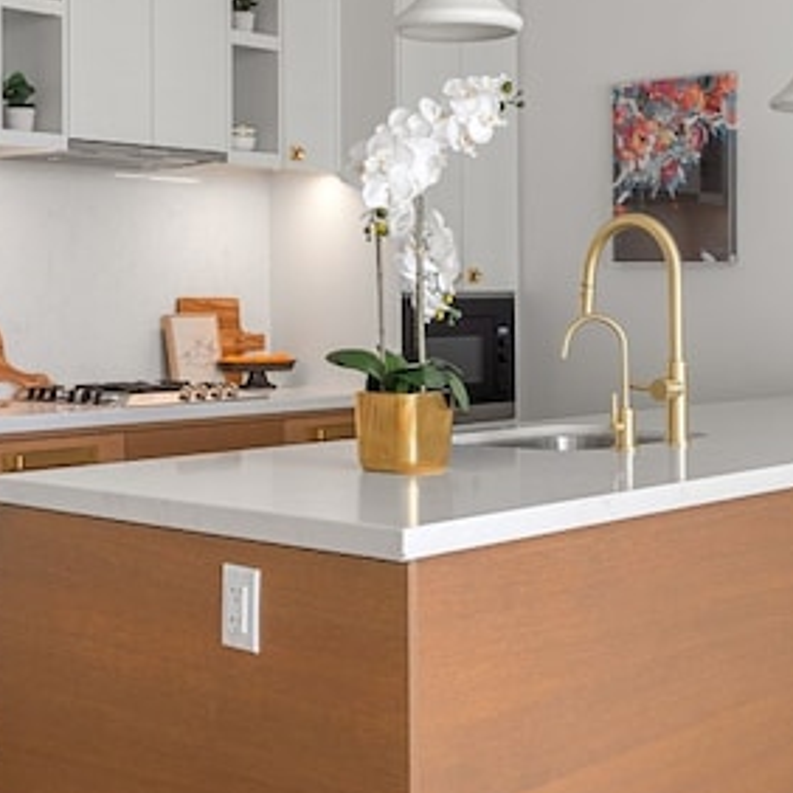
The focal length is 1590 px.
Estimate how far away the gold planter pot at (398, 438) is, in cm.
259.6
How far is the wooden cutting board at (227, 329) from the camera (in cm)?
550.0
